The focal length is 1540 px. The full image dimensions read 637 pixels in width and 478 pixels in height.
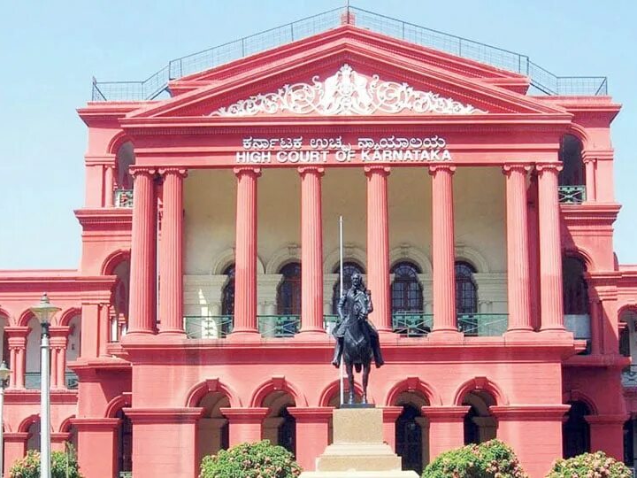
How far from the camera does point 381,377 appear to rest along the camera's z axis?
2012 inches

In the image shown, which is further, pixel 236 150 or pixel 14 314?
pixel 14 314

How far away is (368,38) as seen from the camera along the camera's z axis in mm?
59597

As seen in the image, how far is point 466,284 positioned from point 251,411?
11.5m

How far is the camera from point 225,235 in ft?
193

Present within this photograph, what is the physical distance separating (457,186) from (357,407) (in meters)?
23.6

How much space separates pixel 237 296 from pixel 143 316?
321 cm

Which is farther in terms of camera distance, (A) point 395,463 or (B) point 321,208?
(B) point 321,208

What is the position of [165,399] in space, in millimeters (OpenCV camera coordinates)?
(-5057, 5291, 51025)

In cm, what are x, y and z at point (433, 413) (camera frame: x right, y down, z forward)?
(377, 575, 5078)

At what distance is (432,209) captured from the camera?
5649 cm

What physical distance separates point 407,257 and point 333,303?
130 inches

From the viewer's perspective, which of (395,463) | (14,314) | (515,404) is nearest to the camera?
(395,463)

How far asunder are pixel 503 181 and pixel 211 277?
11.6m

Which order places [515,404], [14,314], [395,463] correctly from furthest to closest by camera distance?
[14,314], [515,404], [395,463]

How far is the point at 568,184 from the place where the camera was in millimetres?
65726

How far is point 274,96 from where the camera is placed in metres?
52.5

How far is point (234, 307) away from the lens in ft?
172

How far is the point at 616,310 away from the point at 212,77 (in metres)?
17.7

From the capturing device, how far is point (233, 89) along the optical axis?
172 ft

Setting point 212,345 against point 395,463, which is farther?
point 212,345

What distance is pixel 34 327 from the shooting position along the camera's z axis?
68594 millimetres

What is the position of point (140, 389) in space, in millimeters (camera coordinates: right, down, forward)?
(-5862, 4961, 50948)
